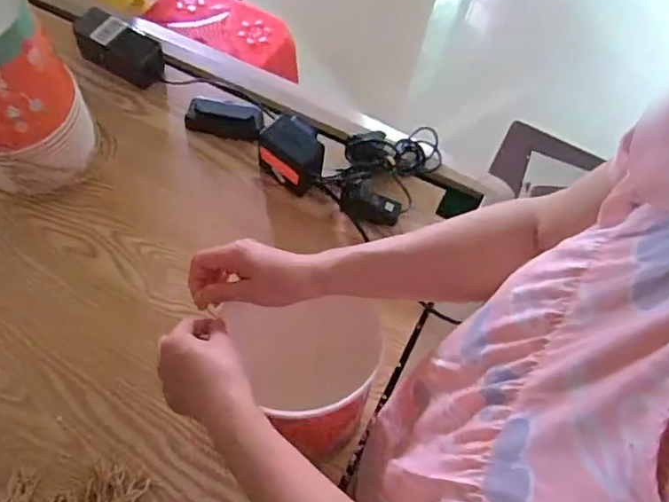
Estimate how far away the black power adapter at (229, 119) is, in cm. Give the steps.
Edges: (184, 114), (264, 123)
True span ≈ 11.2 cm
Span in the image = √((264 − 184)² + (123 − 114)²) = 81 px
Focal length ≈ 550 px
Distance = focal length × true span / span in the image = 550 × 11.2 / 81 = 76.0 cm
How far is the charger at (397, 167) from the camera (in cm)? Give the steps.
Edges: (322, 178), (428, 178)
True span ≈ 14.0 cm
Span in the image = 428 − 322 = 106 px
Distance = focal length × true span / span in the image = 550 × 14.0 / 106 = 72.6 cm
